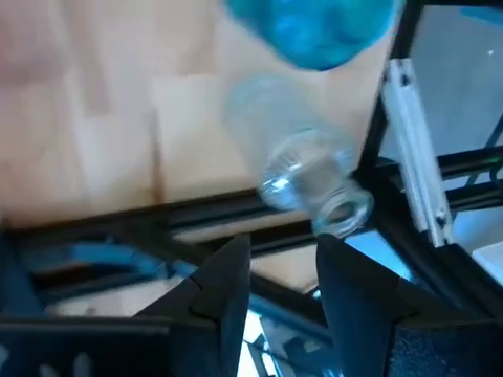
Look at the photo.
**Question:** Quick one: lateral offset from the jaws to the blue vase at <319, 31> (millimetres)? Tell me briefly.
**Answer:** About 17 millimeters right.

**Question:** distance from camera to the blue vase at <319, 31> (millimetres)? Tell me briefly.
**Answer:** 152 millimeters or so.

**Question:** up/down in my cam frame to face the blue vase at <319, 31>
Answer in a sentence.
**Answer:** Shift up.

